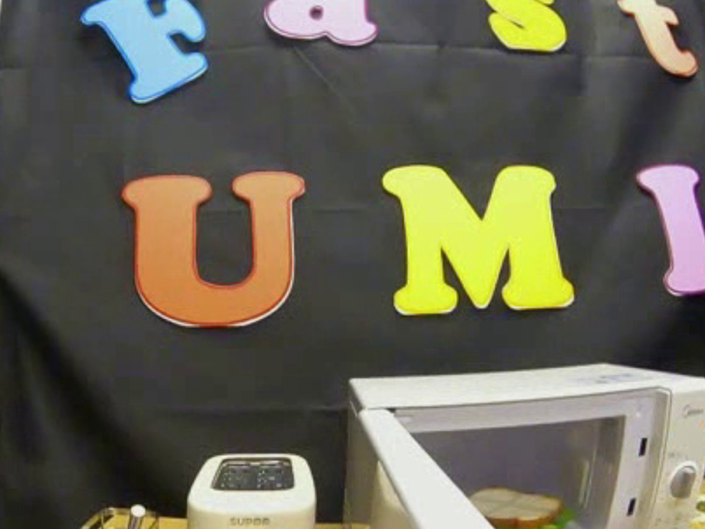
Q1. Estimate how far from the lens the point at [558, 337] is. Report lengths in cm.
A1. Somewhere near 95.1 cm.

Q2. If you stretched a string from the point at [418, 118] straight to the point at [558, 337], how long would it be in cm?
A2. My estimate is 50.6 cm.

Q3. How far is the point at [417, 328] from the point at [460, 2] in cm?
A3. Just about 78.2 cm.

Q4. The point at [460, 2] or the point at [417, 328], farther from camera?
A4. The point at [460, 2] is deeper.

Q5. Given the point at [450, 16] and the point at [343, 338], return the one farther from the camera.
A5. I think the point at [450, 16].

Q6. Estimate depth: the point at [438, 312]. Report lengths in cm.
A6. Approximately 94.5 cm.

